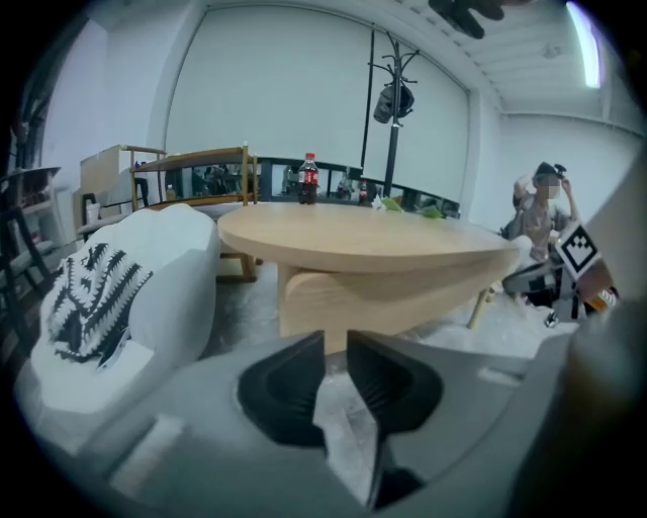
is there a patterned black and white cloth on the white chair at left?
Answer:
Yes, a black and white patterned cloth is draped on it.
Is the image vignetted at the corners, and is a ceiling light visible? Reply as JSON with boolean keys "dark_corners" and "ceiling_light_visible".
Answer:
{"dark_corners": true, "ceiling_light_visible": true}
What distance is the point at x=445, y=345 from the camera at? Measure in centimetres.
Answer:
around 47.3 centimeters
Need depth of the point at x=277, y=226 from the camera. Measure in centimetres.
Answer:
around 16.5 centimeters
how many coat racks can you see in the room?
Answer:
There is one coat rack.
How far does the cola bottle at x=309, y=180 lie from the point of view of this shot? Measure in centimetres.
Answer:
around 42.8 centimeters
